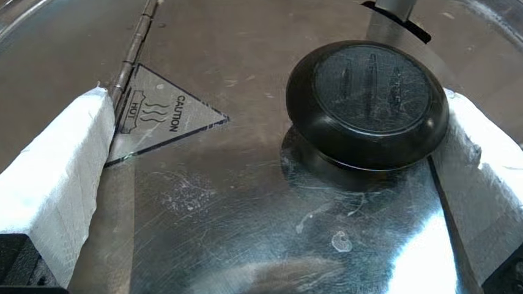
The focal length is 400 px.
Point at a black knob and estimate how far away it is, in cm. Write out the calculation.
Position in the image: (366, 99)
Opposite edges: (287, 105), (447, 105)
Size in the image = 447 - 287 = 160 px
Actual size ≈ 4.5 cm
Depth = focal length · actual size / size in the image = 400 · 4.5 / 160 = 11.2 cm
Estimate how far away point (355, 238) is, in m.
0.11
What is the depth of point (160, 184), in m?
0.12
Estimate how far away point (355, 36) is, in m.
0.15
